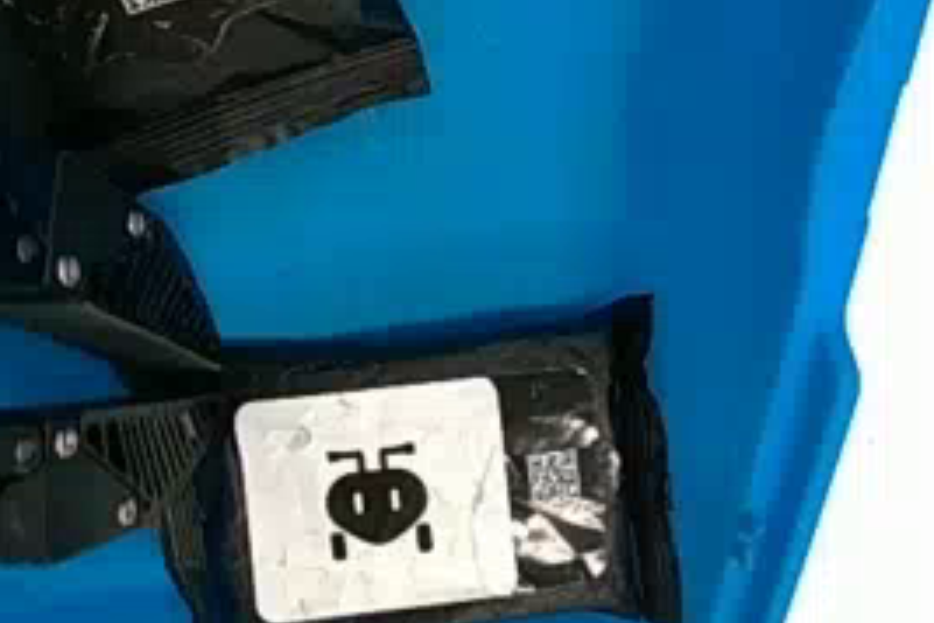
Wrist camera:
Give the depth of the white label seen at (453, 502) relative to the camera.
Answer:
In this image, the depth of the white label seen at (453, 502) is roughly 18.9 cm.
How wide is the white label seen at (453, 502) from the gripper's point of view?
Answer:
To grasp the white label seen at (453, 502), the gripper must open about 6.3 cm.
